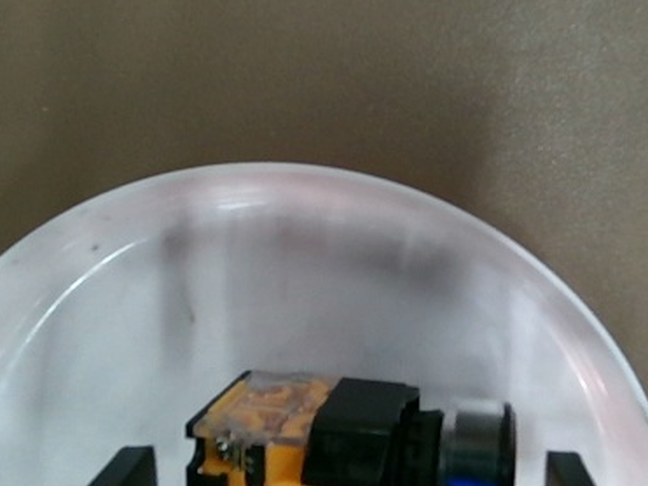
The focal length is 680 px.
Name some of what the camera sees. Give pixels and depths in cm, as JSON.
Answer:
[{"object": "orange switch", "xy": [348, 485], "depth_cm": 13.6}, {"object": "small white plate", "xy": [276, 271], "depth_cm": 16.5}]

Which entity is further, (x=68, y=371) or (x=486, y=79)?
(x=68, y=371)

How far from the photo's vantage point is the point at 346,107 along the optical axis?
0.160m

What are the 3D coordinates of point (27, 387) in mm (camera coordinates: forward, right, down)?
(178, -73, 36)

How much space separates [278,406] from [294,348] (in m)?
0.020

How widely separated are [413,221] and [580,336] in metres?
0.046

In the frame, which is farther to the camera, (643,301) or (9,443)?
(9,443)

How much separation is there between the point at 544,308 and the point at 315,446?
5.9 cm

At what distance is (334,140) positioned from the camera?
0.530 feet

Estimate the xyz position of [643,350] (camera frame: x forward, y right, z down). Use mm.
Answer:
(160, 79, 27)

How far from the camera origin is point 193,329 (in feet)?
0.560

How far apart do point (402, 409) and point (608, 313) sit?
0.186 ft

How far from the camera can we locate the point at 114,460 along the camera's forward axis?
0.487 feet

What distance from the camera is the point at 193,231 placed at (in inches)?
6.47

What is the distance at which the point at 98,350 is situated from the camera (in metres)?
0.175

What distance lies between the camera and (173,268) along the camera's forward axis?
0.168 m

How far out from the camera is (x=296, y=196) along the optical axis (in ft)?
0.510
